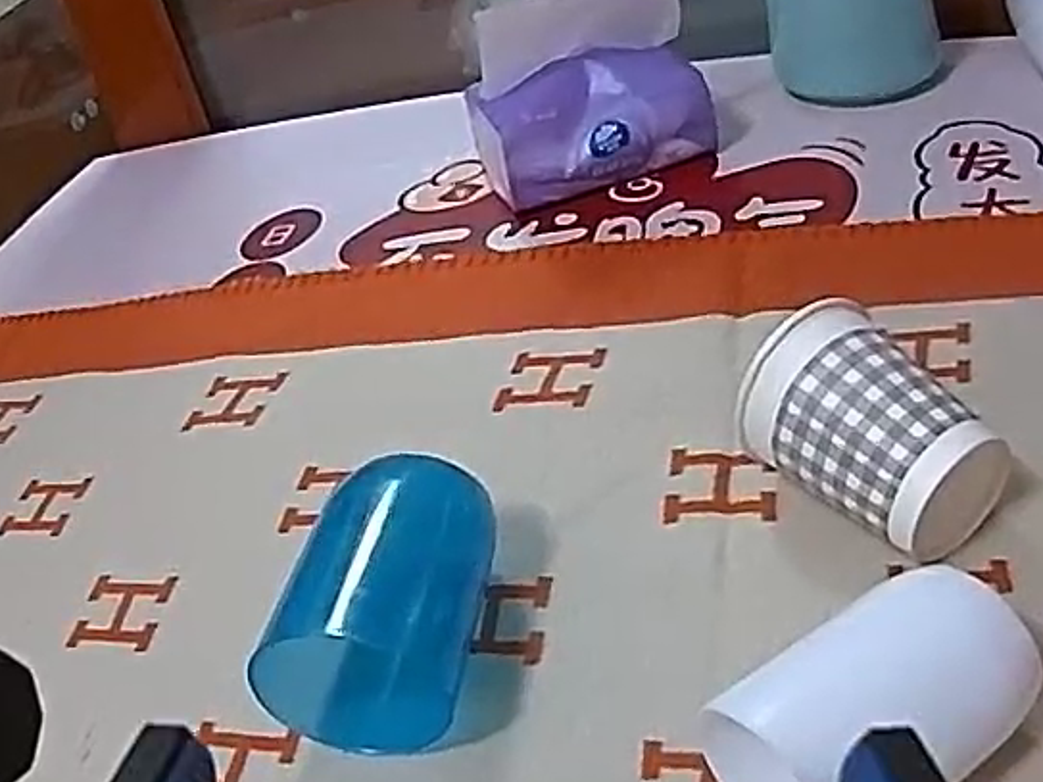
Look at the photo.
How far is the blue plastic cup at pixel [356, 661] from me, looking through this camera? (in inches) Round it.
Estimated at 15 inches.

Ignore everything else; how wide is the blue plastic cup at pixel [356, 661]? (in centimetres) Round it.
7 centimetres wide.

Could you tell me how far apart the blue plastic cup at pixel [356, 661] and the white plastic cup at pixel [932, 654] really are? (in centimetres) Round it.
approx 18 centimetres

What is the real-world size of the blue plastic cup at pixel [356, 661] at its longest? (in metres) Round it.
close to 0.11 metres

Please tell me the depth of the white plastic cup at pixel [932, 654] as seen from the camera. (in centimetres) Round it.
Close to 32 centimetres.

